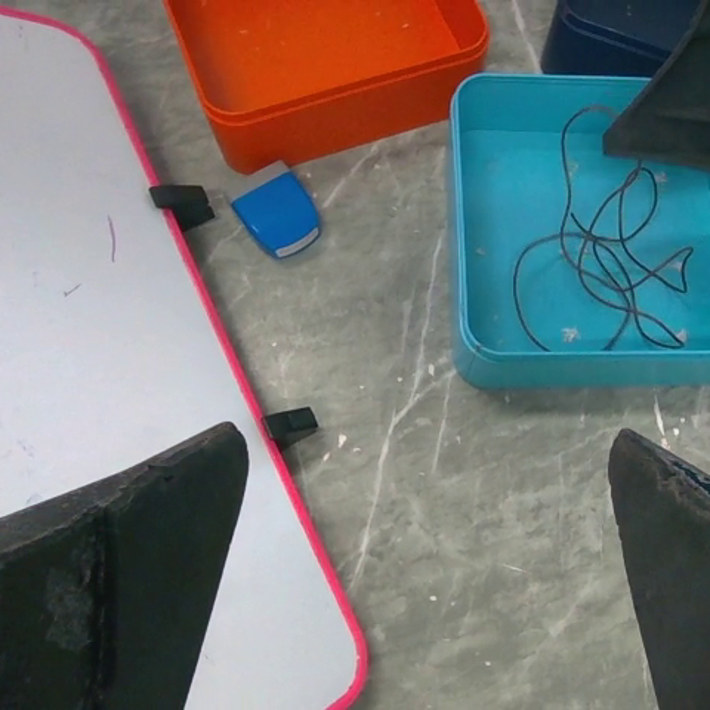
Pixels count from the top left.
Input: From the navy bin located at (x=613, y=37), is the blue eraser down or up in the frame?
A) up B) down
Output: B)
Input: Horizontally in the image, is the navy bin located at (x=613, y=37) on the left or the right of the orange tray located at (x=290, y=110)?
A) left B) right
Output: B)
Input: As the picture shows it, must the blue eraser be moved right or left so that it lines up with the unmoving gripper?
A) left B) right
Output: B)
